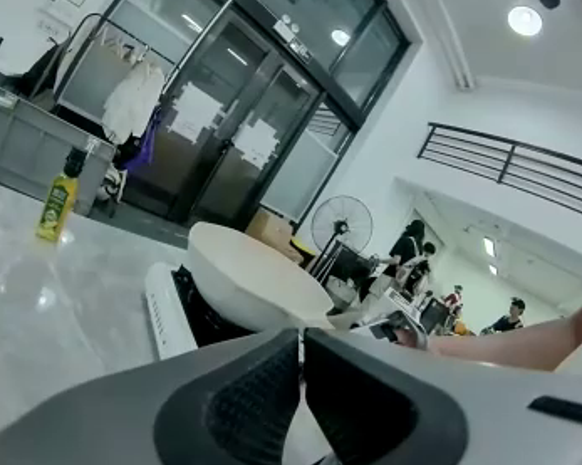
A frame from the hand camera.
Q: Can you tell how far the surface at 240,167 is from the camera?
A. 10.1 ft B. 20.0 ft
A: A. 10.1 ft
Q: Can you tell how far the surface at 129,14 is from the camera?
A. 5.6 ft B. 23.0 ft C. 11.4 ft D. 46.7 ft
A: A. 5.6 ft
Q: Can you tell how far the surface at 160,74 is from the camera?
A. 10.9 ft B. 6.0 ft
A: B. 6.0 ft
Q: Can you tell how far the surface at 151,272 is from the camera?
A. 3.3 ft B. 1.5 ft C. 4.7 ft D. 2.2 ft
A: B. 1.5 ft
